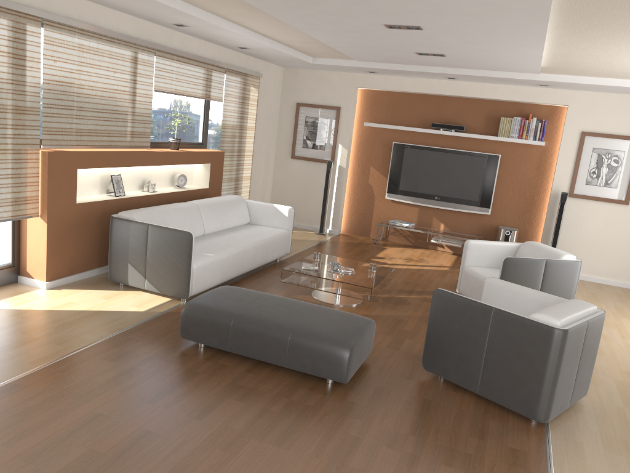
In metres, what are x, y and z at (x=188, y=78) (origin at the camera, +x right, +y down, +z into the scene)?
(-1.47, -1.84, 6.35)

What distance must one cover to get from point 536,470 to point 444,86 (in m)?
6.02

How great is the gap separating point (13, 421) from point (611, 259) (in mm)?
7247

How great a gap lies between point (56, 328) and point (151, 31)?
10.7 feet

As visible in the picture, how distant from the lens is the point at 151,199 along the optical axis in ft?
19.6

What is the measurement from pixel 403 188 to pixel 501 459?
5800 mm

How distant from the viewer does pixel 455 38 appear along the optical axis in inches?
181

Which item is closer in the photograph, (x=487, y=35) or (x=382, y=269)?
(x=487, y=35)

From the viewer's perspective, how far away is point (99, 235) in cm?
531

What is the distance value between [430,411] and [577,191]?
5.20m

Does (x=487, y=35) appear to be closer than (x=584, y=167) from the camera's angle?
Yes

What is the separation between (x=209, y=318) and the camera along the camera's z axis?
381 cm

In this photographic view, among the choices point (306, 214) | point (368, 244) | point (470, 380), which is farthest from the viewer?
point (306, 214)

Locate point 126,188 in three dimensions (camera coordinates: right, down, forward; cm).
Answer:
(-205, -52, 593)

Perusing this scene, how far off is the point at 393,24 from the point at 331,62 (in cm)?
337

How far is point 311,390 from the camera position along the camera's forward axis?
11.5ft

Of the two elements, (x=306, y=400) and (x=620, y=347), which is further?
(x=620, y=347)

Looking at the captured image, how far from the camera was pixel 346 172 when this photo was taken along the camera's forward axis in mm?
8621

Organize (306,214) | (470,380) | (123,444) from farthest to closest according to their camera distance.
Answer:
1. (306,214)
2. (470,380)
3. (123,444)

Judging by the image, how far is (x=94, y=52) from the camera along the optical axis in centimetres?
495

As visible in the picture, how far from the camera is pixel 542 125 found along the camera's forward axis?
753 centimetres

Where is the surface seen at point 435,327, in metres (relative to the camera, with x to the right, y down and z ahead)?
(0.84, 0.63, 3.82)

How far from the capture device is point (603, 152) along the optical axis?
23.7ft
